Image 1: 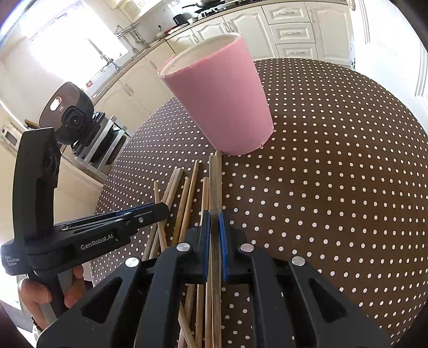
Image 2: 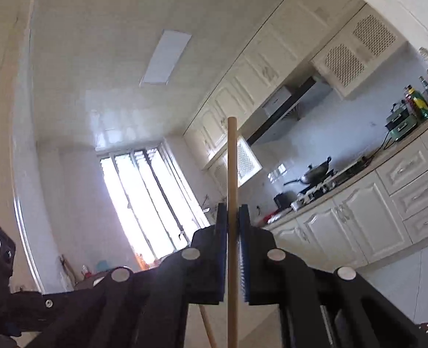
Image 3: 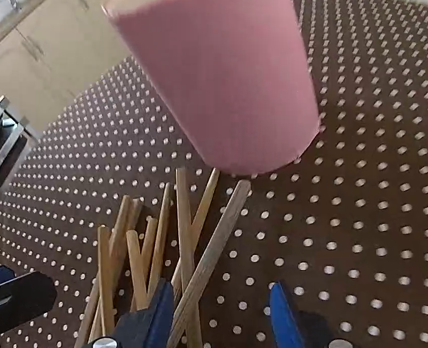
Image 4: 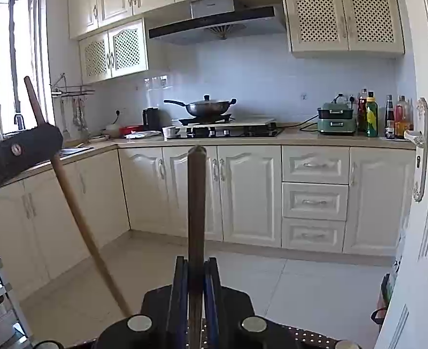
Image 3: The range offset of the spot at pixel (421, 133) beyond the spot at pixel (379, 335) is 4.9 cm.
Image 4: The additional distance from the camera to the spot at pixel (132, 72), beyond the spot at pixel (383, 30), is 75.8 cm.
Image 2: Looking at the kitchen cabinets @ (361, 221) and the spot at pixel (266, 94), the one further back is the spot at pixel (266, 94).
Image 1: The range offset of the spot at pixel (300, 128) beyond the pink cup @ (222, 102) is 3.4 cm.
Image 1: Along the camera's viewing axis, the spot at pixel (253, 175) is 15.8 cm out.
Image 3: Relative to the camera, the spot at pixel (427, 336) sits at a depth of 9.4 cm.
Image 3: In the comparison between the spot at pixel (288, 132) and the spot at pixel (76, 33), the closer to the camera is the spot at pixel (288, 132).
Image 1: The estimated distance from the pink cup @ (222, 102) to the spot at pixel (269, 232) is 11.3 cm.
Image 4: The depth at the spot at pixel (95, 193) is 195.8 cm.
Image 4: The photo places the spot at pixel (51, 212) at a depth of 158.7 cm.
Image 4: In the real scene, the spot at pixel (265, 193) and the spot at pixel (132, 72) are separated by 140.1 cm, point to point.
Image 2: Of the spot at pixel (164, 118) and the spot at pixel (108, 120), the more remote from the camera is the spot at pixel (164, 118).
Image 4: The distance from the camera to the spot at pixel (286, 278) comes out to 163.0 cm.
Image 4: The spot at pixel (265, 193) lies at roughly 180.7 cm from the camera.
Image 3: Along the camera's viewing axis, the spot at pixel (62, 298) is 17.4 cm out.
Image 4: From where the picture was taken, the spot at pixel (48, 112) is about 218.0 cm away.
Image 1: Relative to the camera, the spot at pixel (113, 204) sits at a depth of 24.1 cm.
